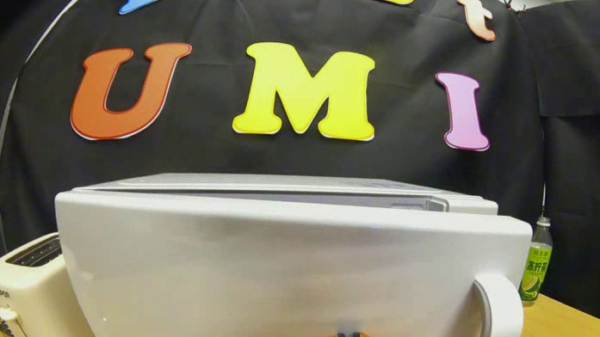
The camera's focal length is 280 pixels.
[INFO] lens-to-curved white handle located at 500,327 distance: 8.7 cm
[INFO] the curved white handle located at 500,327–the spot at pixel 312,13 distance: 84.5 cm
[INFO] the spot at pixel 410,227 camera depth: 12.4 cm
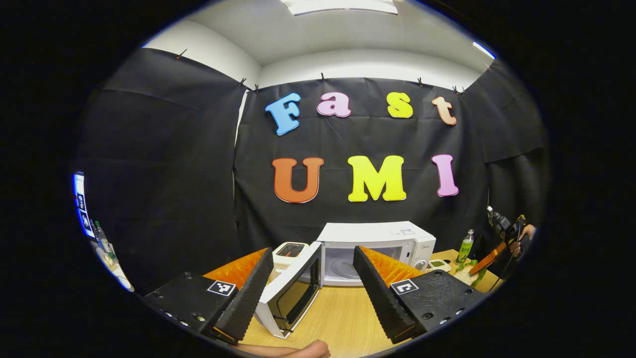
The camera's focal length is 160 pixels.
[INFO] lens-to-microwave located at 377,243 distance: 42.1 cm
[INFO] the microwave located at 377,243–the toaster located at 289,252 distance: 31.1 cm
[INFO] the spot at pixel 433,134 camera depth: 76.2 cm
